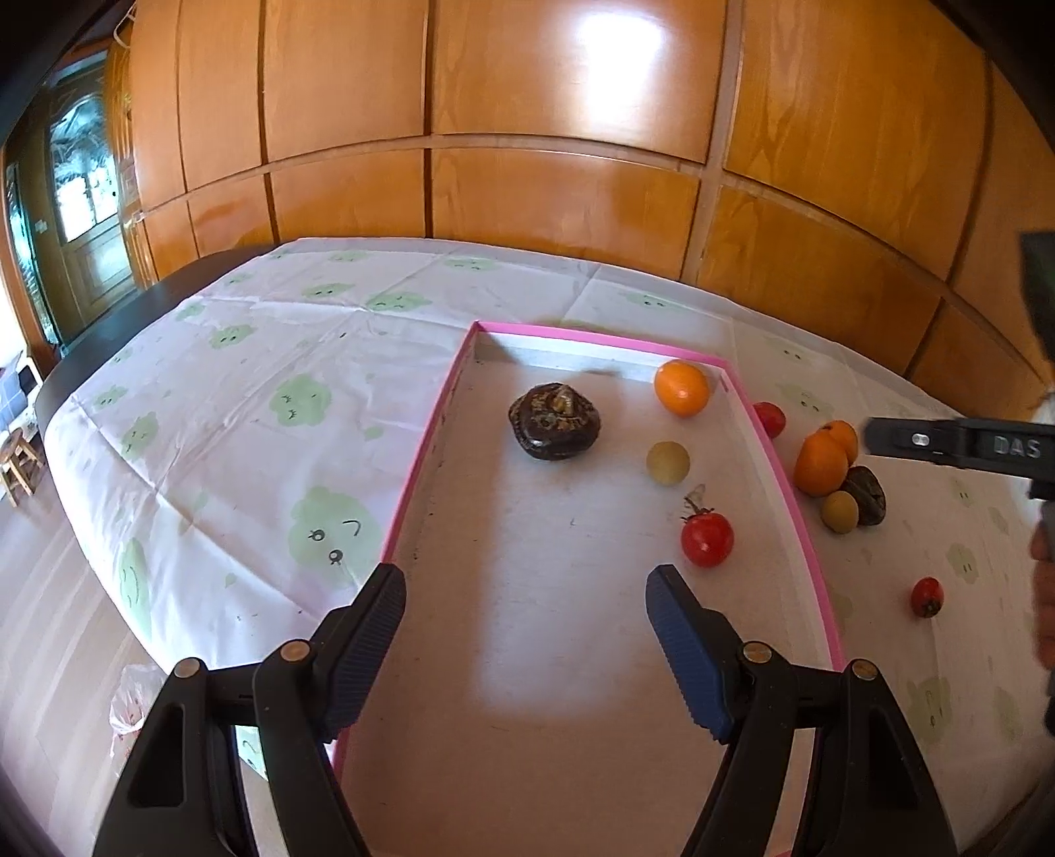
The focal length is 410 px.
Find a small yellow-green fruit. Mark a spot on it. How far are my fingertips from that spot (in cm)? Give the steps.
Where the fingertips would meet: at (523, 564), depth ~ 13.1 cm
Small yellow-green fruit: at (668, 463), depth ~ 20.0 cm
Ahead = object depth - fingertip depth = 20.0 - 13.1 = 6.9 cm
Right of the fingertips ~ 7.5 cm
Down from the fingertips ~ -3.2 cm
Distance = sqrt(ahead**2 + right**2 + down**2) = sqrt(6.9**2 + 7.5**2 + (-3.2)**2) = 10.7 cm
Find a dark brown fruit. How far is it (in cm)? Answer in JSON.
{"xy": [554, 422], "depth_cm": 20.4}
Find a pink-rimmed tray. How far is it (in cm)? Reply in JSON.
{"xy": [429, 436], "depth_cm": 18.9}
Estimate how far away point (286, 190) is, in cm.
52.6
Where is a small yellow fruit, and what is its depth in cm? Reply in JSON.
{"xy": [839, 511], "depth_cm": 19.2}
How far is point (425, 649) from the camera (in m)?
0.142
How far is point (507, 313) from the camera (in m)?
0.341
